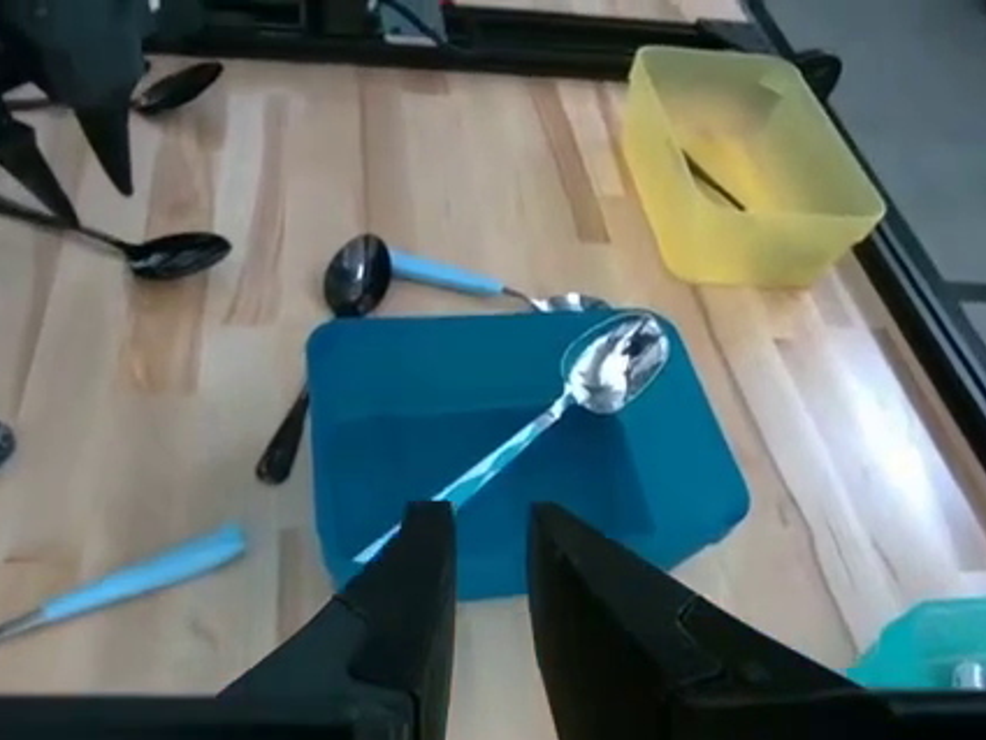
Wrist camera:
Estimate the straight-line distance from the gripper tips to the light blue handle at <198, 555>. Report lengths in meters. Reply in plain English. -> The light blue handle at <198, 555> sits 0.262 m from the gripper's fingertips.
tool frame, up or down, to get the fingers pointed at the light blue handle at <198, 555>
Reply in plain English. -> In the gripper's frame, the vertical direction toward the light blue handle at <198, 555> is down.
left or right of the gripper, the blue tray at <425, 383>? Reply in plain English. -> To grasp the blue tray at <425, 383>, the jaws have to slide left.
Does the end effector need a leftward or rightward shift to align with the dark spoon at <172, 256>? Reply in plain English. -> To grasp the dark spoon at <172, 256>, the jaws have to slide left.
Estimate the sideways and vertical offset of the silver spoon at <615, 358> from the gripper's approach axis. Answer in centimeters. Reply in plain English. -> The sideways and vertical offset from the gripper's axis to the silver spoon at <615, 358> is 7.8 cm right and 4.8 cm down.
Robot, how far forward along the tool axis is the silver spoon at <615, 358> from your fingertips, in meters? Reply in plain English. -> Projected onto the approach axis, the distance from the fingertips to the silver spoon at <615, 358> comes to 0.260 m.
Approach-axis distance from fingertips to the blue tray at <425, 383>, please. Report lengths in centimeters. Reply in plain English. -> The forward distance from the fingertips along the approach axis to the blue tray at <425, 383> is 27.9 cm.
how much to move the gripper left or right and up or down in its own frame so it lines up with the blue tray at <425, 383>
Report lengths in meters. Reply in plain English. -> The in-plane displacement from the gripper axis to the blue tray at <425, 383> amounts to 0.015 m left and 0.067 m down.
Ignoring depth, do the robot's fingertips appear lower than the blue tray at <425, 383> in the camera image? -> Yes.
